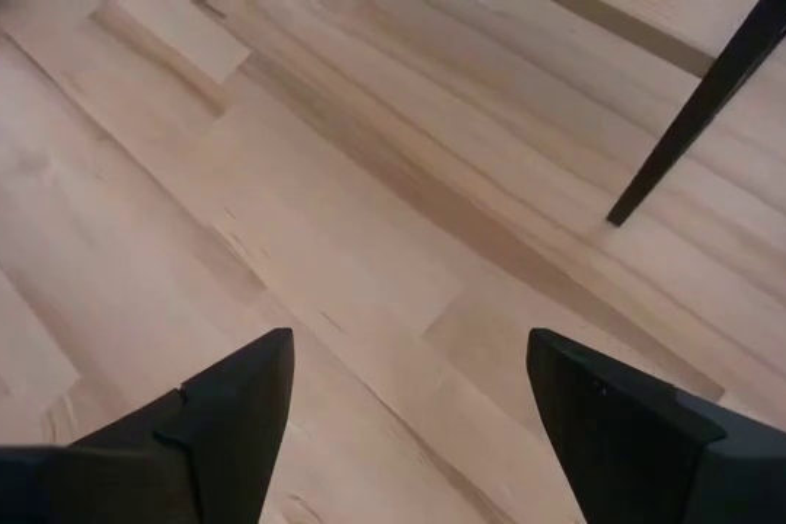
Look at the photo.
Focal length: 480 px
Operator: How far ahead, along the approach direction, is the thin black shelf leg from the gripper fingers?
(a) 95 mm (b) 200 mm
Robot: (a)
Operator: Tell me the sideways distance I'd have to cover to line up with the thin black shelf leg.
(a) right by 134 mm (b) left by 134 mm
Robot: (a)
